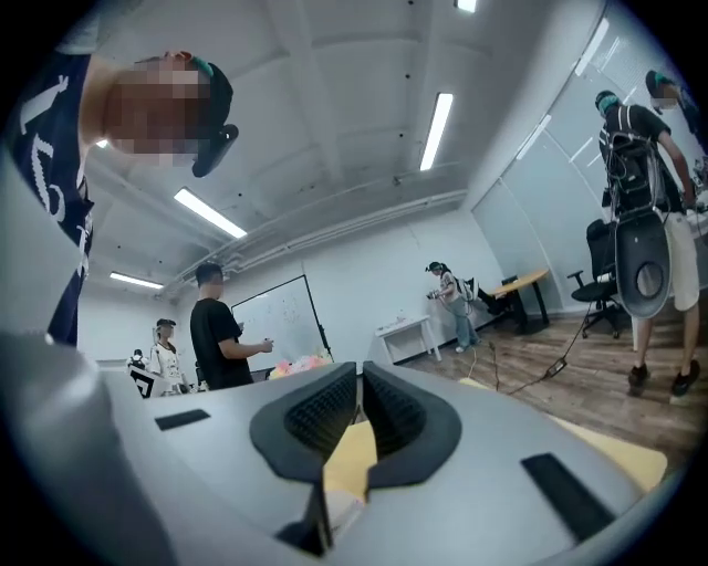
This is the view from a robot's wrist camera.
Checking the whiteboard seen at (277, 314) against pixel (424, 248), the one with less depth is the whiteboard seen at (277, 314).
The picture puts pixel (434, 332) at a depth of 3.05 m.
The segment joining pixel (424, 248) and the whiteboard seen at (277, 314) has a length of 3.06 m.
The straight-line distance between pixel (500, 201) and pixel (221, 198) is 5.14 m.
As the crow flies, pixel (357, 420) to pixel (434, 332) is 2.14 m.
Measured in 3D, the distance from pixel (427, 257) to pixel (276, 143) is 3.48 m.
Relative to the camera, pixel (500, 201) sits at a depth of 2.32 m.
